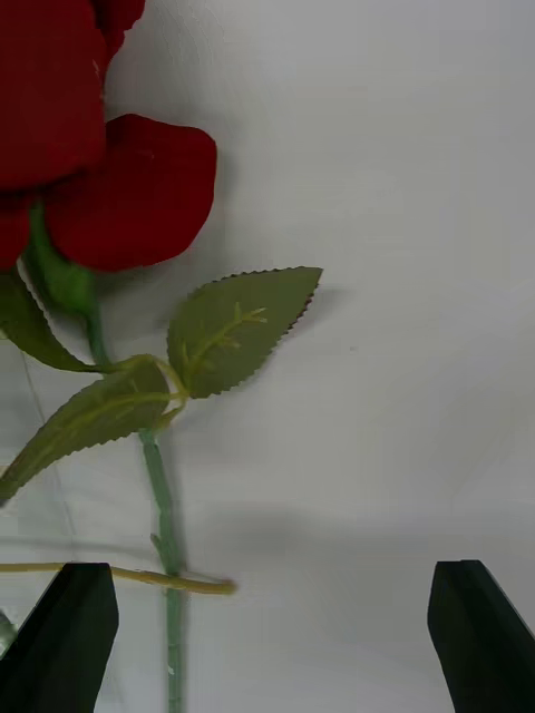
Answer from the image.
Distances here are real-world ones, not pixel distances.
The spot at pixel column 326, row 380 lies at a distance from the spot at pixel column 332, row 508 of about fifty-one millimetres.
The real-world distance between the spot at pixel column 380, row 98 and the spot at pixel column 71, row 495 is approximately one hundred seventy-two millimetres.
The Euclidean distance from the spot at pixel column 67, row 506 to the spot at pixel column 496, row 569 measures one hundred sixty-seven millimetres.
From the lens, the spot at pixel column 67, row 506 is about one hundred seventy millimetres away.
